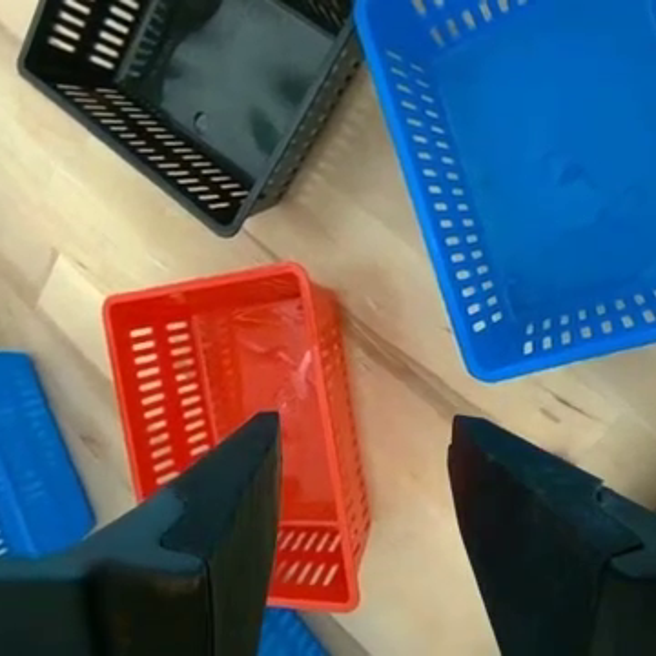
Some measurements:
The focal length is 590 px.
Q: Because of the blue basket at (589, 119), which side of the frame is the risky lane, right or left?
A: right
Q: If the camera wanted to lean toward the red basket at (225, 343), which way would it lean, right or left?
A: left
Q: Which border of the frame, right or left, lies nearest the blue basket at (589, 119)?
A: right
